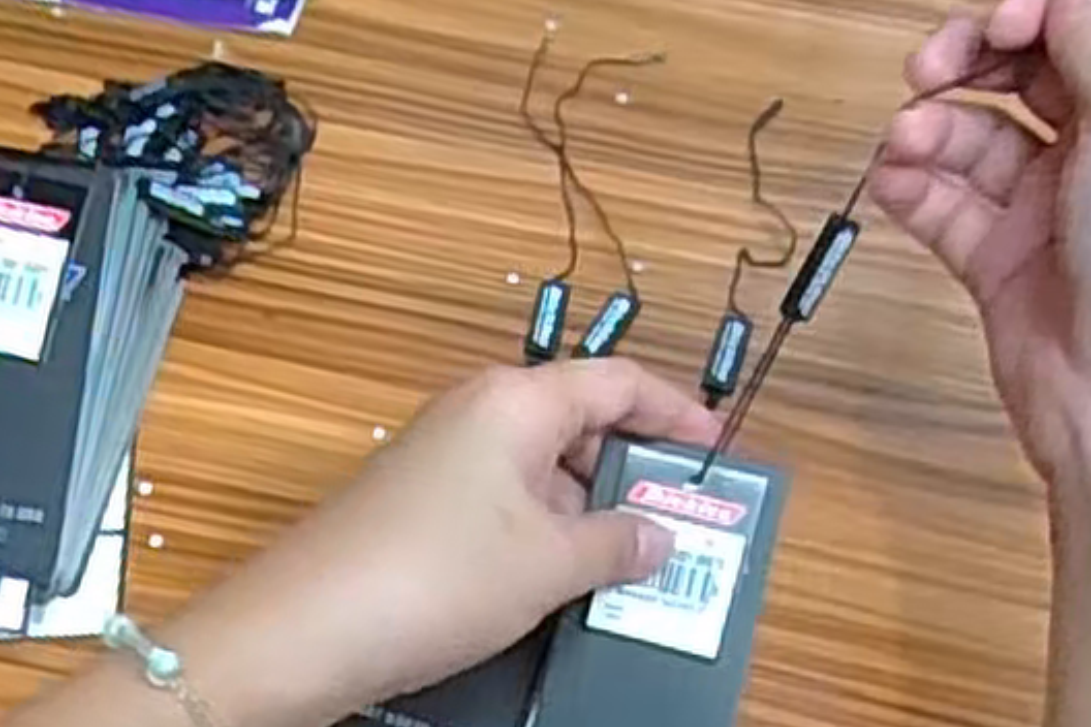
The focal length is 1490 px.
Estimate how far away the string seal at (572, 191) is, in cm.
48.4
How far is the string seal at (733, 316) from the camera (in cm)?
47.0
